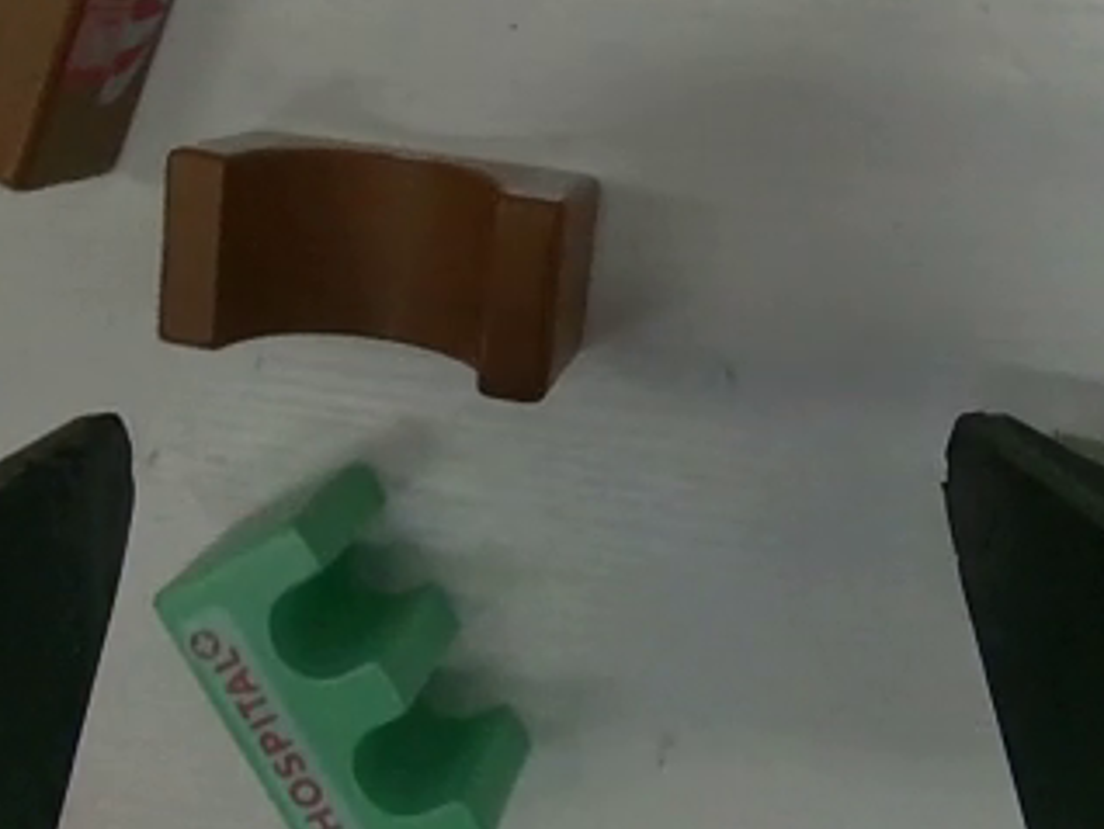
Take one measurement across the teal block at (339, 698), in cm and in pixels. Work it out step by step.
Physical size ≈ 3.8 cm
Edges: (243, 755), (456, 631)
Size in pixels = √((456 - 243)² + (755 - 631)²) = 246 px
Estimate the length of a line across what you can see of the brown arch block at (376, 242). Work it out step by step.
Physical size ≈ 3.0 cm
Edges: (363, 339), (390, 146)
Size in pixels = √((390 - 363)² + (339 - 146)²) = 195 px
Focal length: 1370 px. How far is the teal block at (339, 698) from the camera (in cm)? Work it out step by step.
Depth = focal length × physical size / size in pixels = 1370 × 3.8 / 246 = 21.2 cm
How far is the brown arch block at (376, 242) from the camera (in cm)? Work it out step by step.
Depth = focal length × physical size / size in pixels = 1370 × 3.0 / 195 = 21.1 cm
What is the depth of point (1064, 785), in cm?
11.7
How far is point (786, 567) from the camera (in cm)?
21.8
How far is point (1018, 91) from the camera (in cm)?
19.6
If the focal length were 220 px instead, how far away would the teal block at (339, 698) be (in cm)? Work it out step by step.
Depth = focal length × physical size / size in pixels = 220 × 3.8 / 246 = 3.4 cm
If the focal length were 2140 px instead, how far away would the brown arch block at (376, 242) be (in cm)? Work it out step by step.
Depth = focal length × physical size / size in pixels = 2140 × 3.0 / 195 = 32.9 cm
